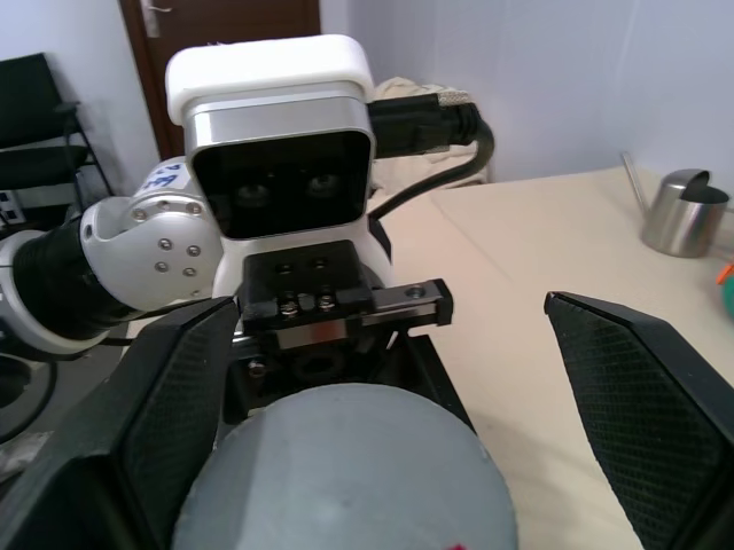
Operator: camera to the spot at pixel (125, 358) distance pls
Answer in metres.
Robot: Roughly 0.068 metres from the viewpoint.
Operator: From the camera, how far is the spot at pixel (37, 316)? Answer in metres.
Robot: That's 0.203 metres.
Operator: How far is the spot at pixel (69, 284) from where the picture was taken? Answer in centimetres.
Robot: Roughly 19.9 centimetres from the viewpoint.
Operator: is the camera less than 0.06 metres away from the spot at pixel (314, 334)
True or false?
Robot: false
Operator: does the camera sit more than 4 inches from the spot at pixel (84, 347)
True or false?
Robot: true
